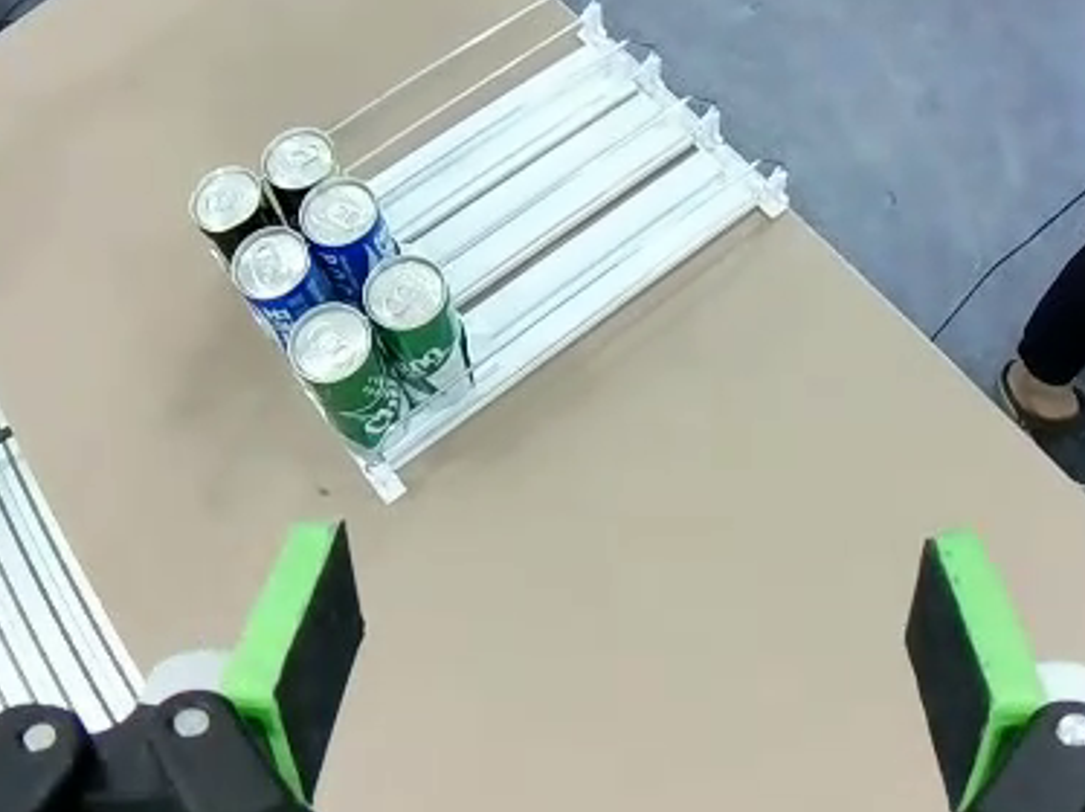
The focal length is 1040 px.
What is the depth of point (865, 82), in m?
2.008
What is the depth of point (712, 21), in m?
2.079
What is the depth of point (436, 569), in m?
0.678
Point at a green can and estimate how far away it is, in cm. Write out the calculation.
Location: (337, 361)
Opposite edges: (315, 396), (384, 359)
Size in the image = √((384 − 315)² + (396 − 359)²) = 78 px
True size ≈ 4.8 cm
Depth = focal length × true size ÷ size in the image = 1040 × 4.8 ÷ 78 = 64.0 cm
